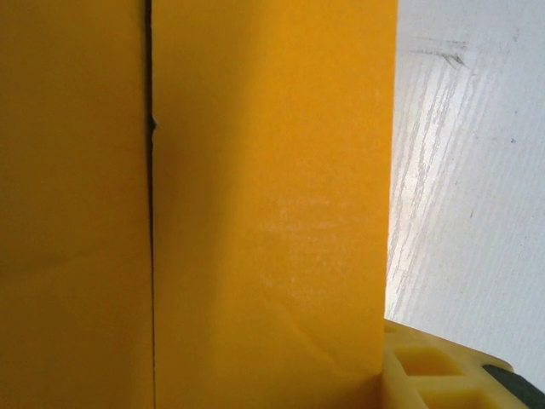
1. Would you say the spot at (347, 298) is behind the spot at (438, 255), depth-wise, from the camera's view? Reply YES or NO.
NO.
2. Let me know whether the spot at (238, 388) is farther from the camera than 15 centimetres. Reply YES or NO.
NO.
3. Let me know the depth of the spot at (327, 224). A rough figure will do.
~6 centimetres.
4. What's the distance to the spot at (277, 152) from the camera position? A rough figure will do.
~6 centimetres.
